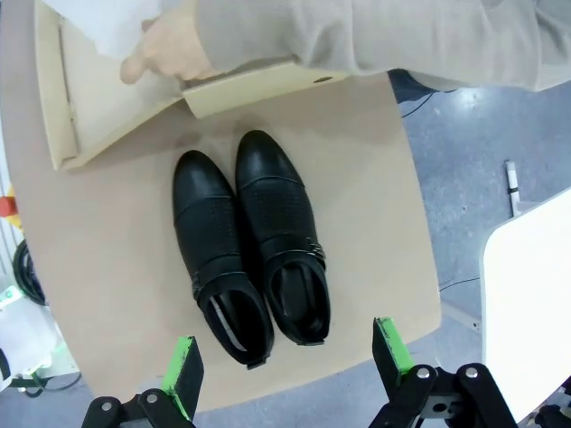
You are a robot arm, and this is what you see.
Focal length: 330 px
1. Distance of the spot at (173, 309) from the lens?
A: 21 centimetres
B: 44 centimetres
B
2. How far into the scene is the spot at (45, 265), counting from the camera?
A: 23 centimetres
B: 43 centimetres
C: 84 centimetres
B
3. Judging from the image, how far is the spot at (364, 107) from the spot at (173, 309)?
A: 126 centimetres
B: 38 centimetres
C: 70 centimetres
D: 230 centimetres
B
4. For this image, is the spot at (153, 171) less than 20 centimetres away from the camera?
A: Yes
B: No
B
5. Find the depth of the spot at (427, 241).
A: 26 centimetres
B: 118 centimetres
C: 71 centimetres
D: 43 centimetres
D
6. Range to the spot at (119, 323)?
A: 71 centimetres
B: 113 centimetres
C: 45 centimetres
C
